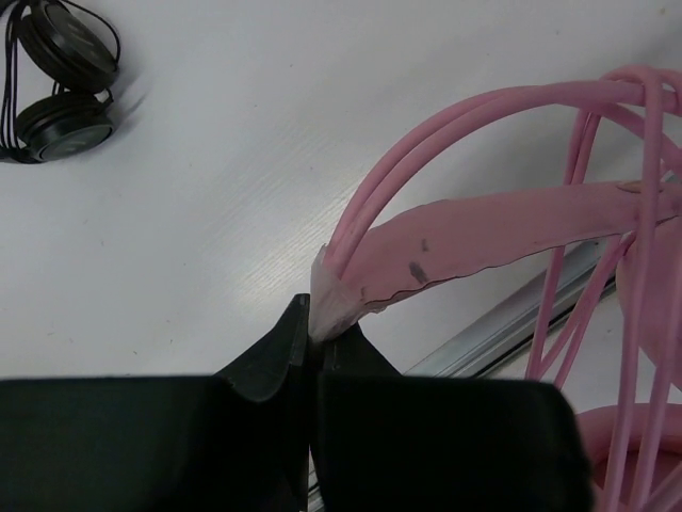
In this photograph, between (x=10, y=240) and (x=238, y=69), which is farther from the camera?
(x=10, y=240)

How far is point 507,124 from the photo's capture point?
0.323 meters

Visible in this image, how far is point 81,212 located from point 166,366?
0.168m

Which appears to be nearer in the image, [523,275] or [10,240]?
[523,275]

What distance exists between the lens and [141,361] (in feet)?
1.342

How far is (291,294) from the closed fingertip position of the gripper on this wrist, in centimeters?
22.7

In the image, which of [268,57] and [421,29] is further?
[268,57]

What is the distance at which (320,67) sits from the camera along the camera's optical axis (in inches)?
13.43

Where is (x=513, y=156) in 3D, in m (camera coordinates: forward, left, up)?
(0.325, -0.134, 0.081)

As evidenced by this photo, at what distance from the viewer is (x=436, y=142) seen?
4.43 inches

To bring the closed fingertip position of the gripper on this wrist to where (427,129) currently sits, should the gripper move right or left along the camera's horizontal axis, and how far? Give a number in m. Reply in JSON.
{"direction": "right", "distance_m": 0.031}

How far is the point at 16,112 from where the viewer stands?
391 mm

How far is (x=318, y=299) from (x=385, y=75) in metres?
0.277

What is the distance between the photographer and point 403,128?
0.337m

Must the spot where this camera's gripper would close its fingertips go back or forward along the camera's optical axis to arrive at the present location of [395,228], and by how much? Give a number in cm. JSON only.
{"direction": "back", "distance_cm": 3.3}

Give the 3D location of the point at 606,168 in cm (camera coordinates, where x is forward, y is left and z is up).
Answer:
(31.5, -20.2, 7.0)

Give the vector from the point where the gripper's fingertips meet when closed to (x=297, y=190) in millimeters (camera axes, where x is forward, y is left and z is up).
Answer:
(209, 31, 76)

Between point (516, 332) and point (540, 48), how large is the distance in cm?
22.1

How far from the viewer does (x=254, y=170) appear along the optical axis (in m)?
0.363

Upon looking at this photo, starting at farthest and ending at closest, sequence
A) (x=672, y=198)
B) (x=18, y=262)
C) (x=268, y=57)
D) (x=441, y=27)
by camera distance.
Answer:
(x=18, y=262) → (x=268, y=57) → (x=441, y=27) → (x=672, y=198)

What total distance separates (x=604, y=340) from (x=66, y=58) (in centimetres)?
46.9

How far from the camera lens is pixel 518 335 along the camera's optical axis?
1.127ft

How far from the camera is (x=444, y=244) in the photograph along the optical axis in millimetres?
112

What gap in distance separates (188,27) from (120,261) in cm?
22.0

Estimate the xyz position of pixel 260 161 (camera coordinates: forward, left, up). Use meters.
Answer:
(0.361, 0.069, 0.085)

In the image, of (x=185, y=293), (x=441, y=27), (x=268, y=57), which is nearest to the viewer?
(x=441, y=27)

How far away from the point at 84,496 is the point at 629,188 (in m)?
0.141
